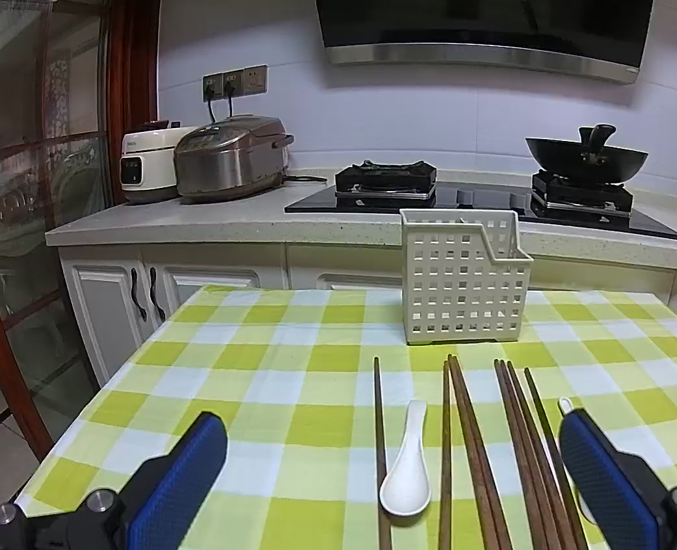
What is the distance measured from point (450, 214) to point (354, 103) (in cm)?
83.3

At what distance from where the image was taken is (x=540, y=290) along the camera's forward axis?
0.597 meters

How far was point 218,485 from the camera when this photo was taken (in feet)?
0.904

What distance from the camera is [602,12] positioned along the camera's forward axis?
0.703m

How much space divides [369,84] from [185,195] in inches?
24.83

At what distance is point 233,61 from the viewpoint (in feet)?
4.026

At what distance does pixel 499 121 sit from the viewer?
3.476 ft

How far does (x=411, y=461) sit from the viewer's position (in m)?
0.274

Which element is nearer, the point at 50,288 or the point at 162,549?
the point at 162,549

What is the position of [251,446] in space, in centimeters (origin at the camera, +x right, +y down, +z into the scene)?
(-7.9, 14.6, 31.8)

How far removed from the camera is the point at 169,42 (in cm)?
126.5

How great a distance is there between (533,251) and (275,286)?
1.589ft

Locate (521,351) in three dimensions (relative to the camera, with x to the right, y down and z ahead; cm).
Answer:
(21.4, 8.9, 43.1)

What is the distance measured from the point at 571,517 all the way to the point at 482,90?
1.132 meters

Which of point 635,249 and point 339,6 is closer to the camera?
point 635,249

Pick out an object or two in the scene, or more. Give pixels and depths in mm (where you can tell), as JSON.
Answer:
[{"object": "gas hob", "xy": [479, 196]}, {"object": "counter", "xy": [166, 216]}, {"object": "white perforated basket", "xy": [462, 277], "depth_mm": 428}, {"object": "green-checked table", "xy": [265, 393], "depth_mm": 393}, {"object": "wok", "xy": [586, 156], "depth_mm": 678}, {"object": "glass sliding door", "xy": [36, 199]}]

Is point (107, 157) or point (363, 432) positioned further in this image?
point (107, 157)

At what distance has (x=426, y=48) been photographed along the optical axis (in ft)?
3.165
